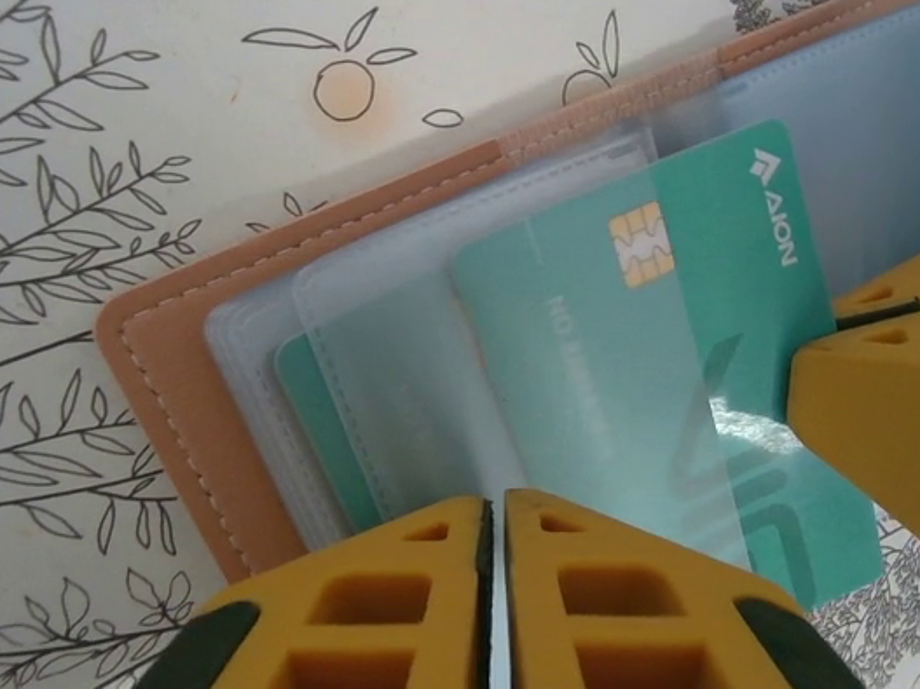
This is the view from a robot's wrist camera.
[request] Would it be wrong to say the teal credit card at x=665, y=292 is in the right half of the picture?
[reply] no
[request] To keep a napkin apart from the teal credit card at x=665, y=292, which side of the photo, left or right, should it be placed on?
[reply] left
